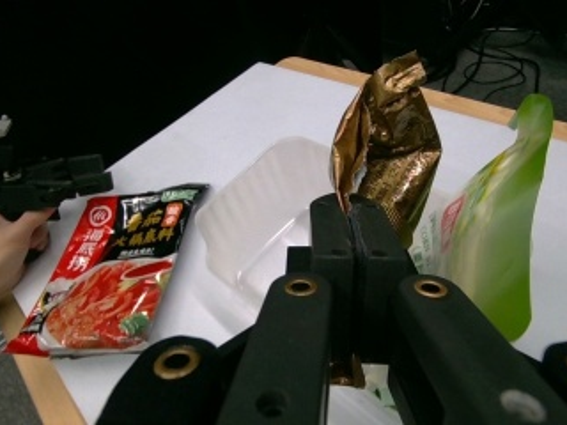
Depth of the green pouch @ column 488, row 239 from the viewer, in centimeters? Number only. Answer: 15.6
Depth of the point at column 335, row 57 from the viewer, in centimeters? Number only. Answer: 159.5
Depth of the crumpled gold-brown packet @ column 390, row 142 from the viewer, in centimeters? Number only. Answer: 12.4
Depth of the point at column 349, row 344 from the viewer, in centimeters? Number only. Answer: 8.5
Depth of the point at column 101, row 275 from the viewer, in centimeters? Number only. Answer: 40.0
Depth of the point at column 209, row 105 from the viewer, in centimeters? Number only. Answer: 63.7
